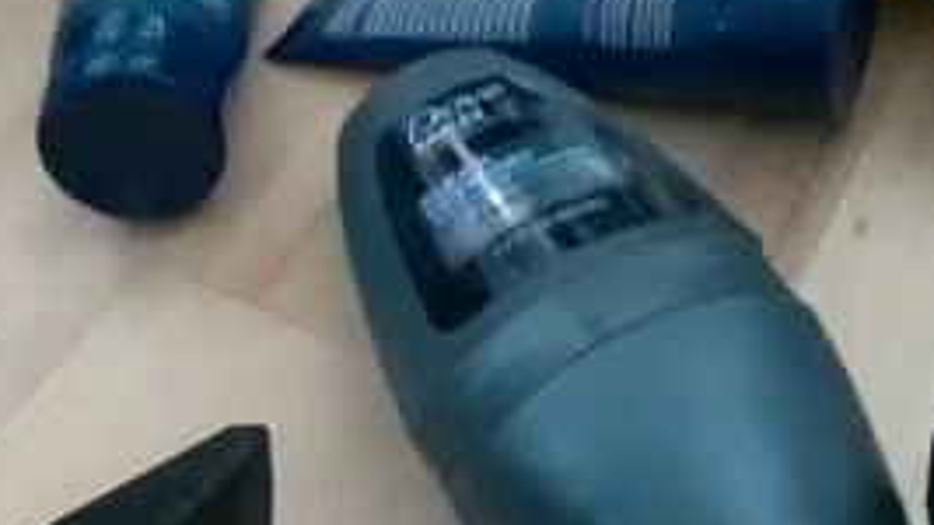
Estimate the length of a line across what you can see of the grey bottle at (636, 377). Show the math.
Physical size ≈ 4.2 cm
Edge pixels: (446, 491), (789, 287)
Size in the image = √((789 - 446)² + (491 - 287)²) = 399 px
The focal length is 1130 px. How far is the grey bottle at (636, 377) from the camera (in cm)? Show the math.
Depth = focal length × physical size / size in the image = 1130 × 4.2 / 399 = 11.9 cm
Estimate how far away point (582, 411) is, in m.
0.110
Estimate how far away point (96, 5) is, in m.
0.183
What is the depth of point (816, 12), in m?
0.164
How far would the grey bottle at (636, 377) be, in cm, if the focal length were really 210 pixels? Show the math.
Depth = focal length × physical size / size in the image = 210 × 4.2 / 399 = 2.2 cm
